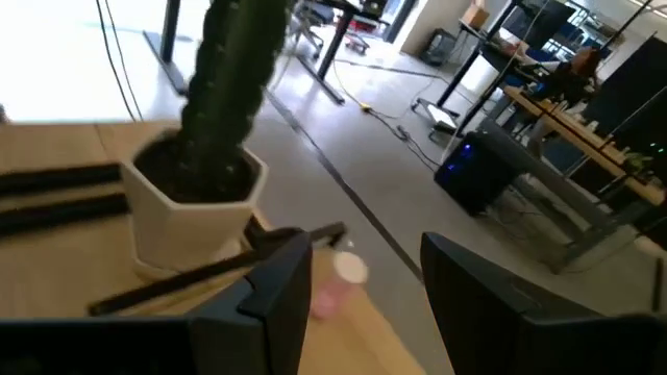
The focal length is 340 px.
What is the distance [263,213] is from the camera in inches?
67.74

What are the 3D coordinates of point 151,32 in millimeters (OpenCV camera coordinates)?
(-1378, -1127, 2448)

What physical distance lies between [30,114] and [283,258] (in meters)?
2.04

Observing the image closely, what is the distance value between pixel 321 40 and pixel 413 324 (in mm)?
2906

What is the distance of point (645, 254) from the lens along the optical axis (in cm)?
381.5

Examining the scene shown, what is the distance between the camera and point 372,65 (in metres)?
4.20

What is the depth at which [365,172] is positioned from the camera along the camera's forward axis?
95.11 inches

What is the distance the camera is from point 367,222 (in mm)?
2034

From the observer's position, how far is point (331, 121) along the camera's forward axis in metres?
2.73

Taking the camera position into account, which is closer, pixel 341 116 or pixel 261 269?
pixel 261 269

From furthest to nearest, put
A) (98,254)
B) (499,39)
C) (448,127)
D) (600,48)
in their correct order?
(448,127), (499,39), (600,48), (98,254)

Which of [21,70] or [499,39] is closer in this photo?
[21,70]

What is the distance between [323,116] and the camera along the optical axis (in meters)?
2.73

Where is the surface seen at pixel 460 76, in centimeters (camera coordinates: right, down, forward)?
(128.7, -118.8, 362.4)

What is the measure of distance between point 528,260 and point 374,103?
194.7cm

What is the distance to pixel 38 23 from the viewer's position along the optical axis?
2001 millimetres

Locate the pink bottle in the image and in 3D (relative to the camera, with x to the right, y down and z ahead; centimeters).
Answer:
(342,283), at (0.1, 6.9, 24.1)

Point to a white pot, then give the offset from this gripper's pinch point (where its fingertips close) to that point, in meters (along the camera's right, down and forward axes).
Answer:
(193,208), offset (-0.142, 0.001, 0.193)

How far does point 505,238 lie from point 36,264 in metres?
2.85
